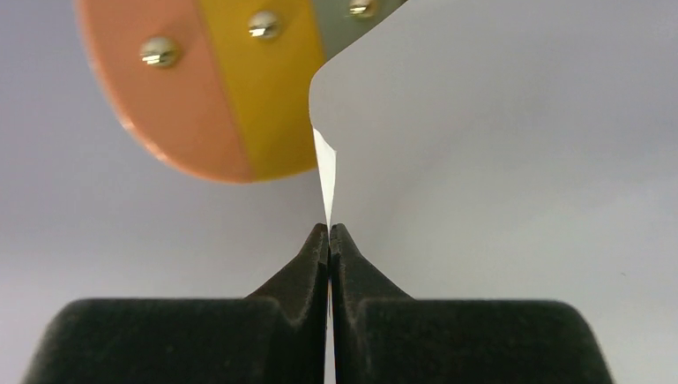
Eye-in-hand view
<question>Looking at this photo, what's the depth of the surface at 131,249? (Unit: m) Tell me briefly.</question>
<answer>Around 0.451m.</answer>
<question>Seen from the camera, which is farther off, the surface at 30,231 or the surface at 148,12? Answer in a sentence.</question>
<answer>The surface at 30,231 is further.</answer>
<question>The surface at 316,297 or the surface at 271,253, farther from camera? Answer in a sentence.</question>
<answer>The surface at 271,253, it's more distant.</answer>
